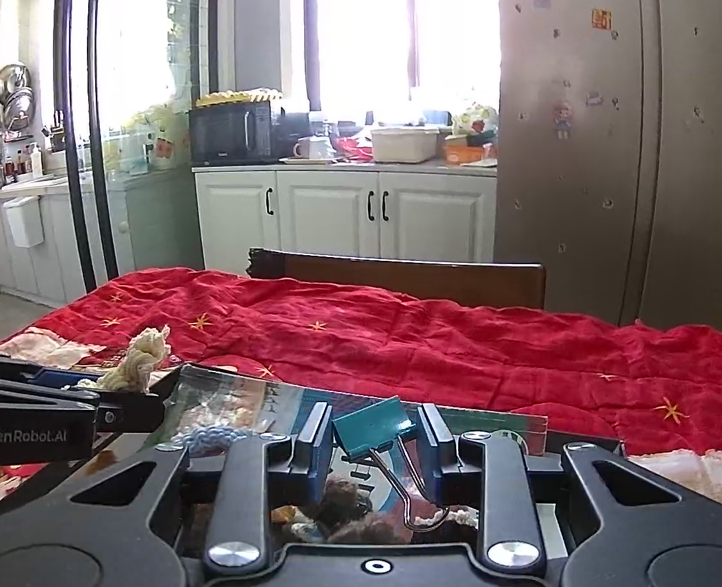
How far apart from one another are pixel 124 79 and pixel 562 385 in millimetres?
2096

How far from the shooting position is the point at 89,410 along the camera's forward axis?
0.144m

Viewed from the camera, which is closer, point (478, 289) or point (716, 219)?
point (478, 289)

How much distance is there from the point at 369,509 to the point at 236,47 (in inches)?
96.53

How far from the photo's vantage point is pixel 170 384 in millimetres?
333

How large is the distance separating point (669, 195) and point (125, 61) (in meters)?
2.117

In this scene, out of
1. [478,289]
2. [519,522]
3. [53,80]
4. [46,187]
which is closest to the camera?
[519,522]

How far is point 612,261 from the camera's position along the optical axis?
3.835 feet

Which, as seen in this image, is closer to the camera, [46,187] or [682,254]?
[682,254]

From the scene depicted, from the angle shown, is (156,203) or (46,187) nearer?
(156,203)

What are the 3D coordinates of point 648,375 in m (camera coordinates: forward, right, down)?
(0.368, 0.258, 0.073)

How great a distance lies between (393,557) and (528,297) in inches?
22.93

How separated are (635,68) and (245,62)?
1.846 metres

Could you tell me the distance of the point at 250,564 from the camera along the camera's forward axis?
53 millimetres

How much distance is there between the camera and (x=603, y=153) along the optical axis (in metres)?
1.087

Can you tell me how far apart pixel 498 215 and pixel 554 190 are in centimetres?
17.3

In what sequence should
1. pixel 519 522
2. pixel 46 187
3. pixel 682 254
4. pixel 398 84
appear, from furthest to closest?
1. pixel 46 187
2. pixel 398 84
3. pixel 682 254
4. pixel 519 522

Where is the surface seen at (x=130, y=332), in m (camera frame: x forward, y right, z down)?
(0.484, -0.257, 0.042)

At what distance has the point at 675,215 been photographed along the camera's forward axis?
3.460 ft

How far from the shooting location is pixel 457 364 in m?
0.397

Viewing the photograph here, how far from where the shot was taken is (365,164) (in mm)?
1724

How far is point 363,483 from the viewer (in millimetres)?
260

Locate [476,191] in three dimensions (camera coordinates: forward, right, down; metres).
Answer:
(1.596, 0.401, -0.355)
